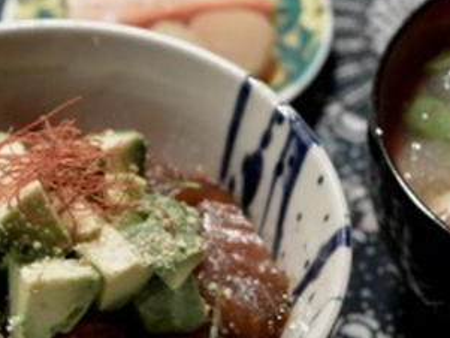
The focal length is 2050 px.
the diced avocado at pixel (48, 299) camera depth:
0.468 m.
the diced avocado at pixel (48, 299)_width:
0.020 m.
